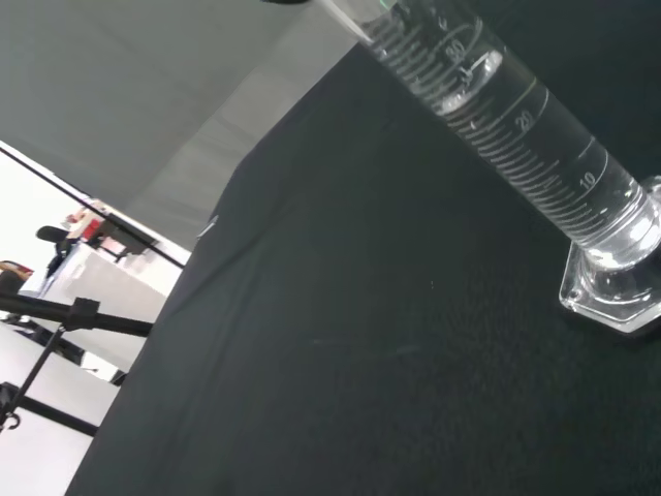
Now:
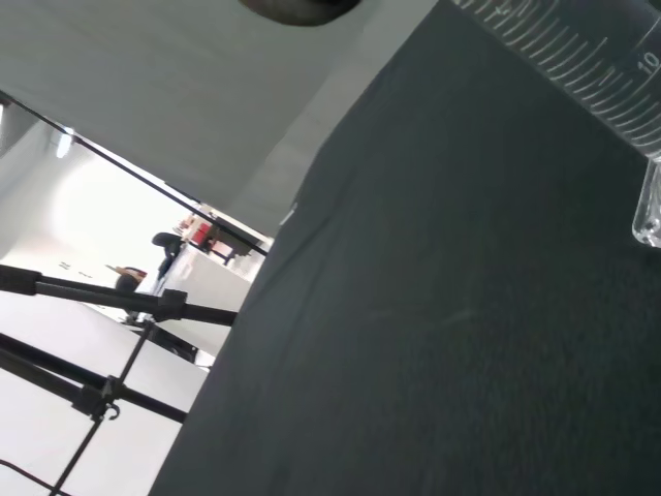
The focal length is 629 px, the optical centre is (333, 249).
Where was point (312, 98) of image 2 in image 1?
[224, 104]
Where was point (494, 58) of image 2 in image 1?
[425, 110]
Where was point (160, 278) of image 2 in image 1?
[49, 277]
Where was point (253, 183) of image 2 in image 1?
[156, 184]
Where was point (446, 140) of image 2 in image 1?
[381, 181]
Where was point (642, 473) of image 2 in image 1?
out of view
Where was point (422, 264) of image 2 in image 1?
[363, 298]
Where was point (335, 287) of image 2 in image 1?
[269, 310]
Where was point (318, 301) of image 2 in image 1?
[251, 322]
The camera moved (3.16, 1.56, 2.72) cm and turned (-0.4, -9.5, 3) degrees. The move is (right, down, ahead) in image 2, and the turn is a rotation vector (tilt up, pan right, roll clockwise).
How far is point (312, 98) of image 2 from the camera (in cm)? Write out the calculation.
In image 1: (224, 104)
Lens distortion: small
Without the rotation = (224, 104) rotated by (0.4, 9.5, -3) degrees = (322, 105)
Parallax in x = 322 - 312 = 10 px
Pixels from centre = 322 - 333 = -11 px
Depth = (focal length * move right - pixels from centre * move ahead) / parallax = (629 * 3.16 - (-11) * 2.72) / 10 = (1987.64 - (-29.92)) / 10 = 2017.56 / 10 = 201.8 cm
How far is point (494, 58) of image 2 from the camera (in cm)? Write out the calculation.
In image 1: (425, 110)
Lens distortion: small
Without the rotation = (425, 110) rotated by (0.4, 9.5, -3) degrees = (527, 92)
Parallax in y = 92 - 58 = 34 px
Pixels from centre = 92 - 249 = -157 px
Depth = (focal length * move down - pixels from centre * move ahead) / parallax = (629 * 1.56 - (-157) * 2.72) / 34 = (981.24 - (-427.04)) / 34 = 1408.28 / 34 = 41.4 cm
